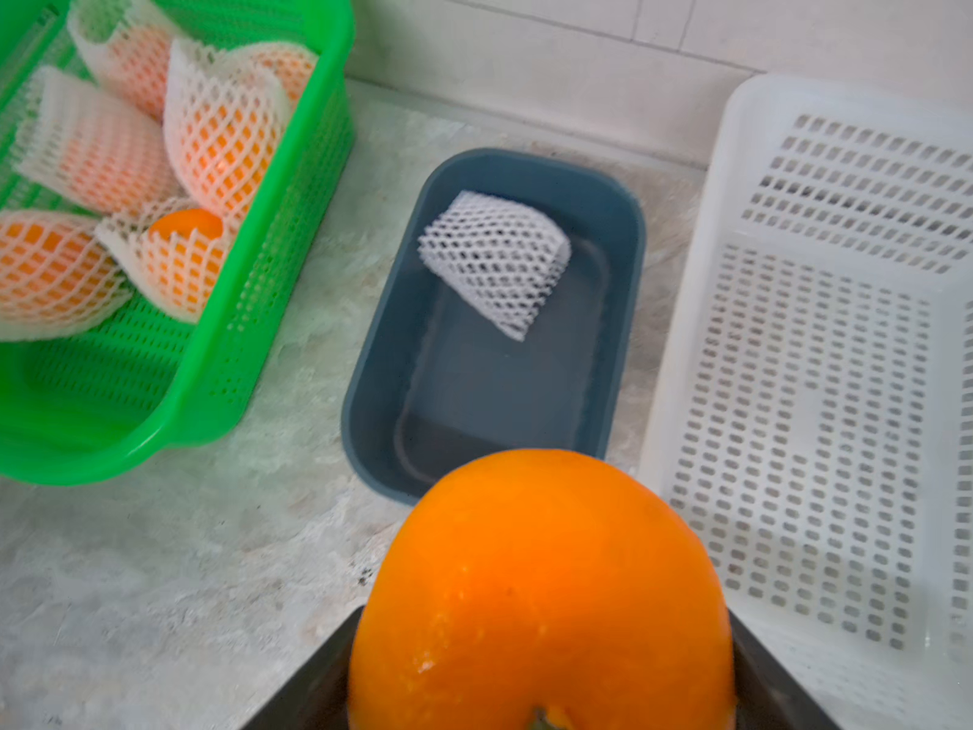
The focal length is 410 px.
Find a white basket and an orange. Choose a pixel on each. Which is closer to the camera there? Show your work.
White basket: at (891, 452), depth: about 30.5 cm
Orange: at (549, 607), depth: about 6.8 cm
Compare the depths: 6.8 < 30.5
Answer: orange
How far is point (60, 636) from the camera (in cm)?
28.7
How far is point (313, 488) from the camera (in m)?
0.310
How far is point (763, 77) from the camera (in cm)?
26.9
